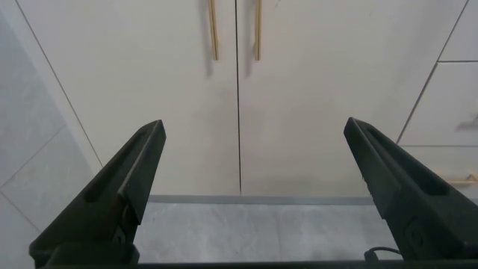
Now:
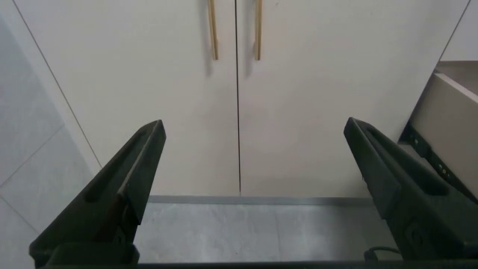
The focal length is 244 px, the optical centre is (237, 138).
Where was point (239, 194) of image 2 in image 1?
[239, 194]
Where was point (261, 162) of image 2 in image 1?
[261, 162]
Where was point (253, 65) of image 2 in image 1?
[253, 65]
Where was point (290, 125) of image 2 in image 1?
[290, 125]
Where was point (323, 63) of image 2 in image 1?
[322, 63]
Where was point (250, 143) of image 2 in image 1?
[250, 143]
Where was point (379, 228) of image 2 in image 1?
[379, 228]
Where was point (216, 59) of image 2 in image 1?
[216, 59]
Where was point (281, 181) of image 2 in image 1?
[282, 181]
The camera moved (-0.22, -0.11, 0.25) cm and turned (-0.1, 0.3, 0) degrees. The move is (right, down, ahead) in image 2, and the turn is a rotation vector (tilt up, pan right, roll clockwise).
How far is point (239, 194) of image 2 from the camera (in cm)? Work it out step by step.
Match in image 1: (239, 194)
Lens distortion: small
Corrected for the turn = (239, 194) rotated by (0.1, -0.3, 0) degrees = (238, 194)
Shift in x = 238 − 239 = -1 px, too small to triangulate
Depth by eye ≈ 77.1 cm
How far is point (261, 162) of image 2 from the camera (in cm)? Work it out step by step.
Match in image 1: (261, 162)
Lens distortion: small
Corrected for the turn = (261, 162) rotated by (0.1, -0.3, 0) degrees = (260, 162)
Shift in x = 260 − 261 = -1 px, too small to triangulate
Depth by eye ≈ 67.6 cm
